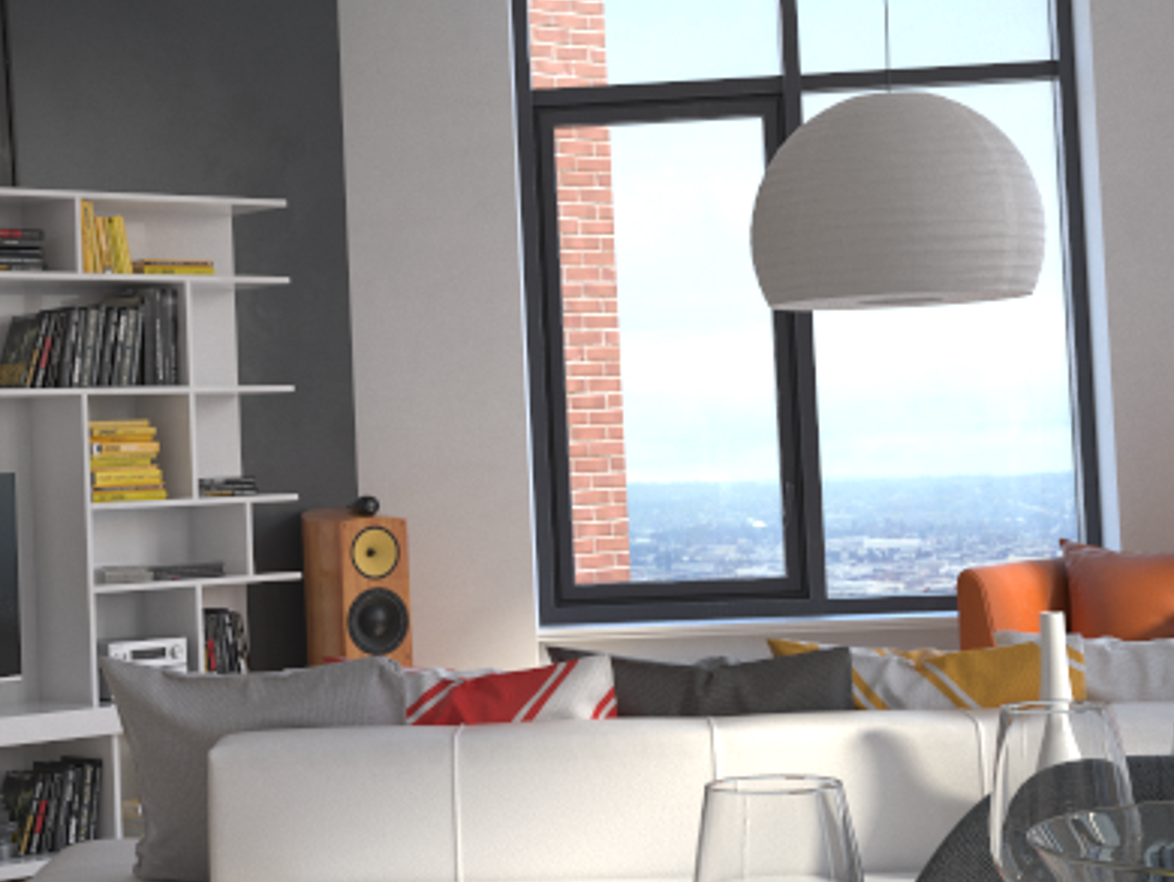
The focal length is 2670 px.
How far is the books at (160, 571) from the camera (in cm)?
841.9
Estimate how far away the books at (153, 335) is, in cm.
843.8
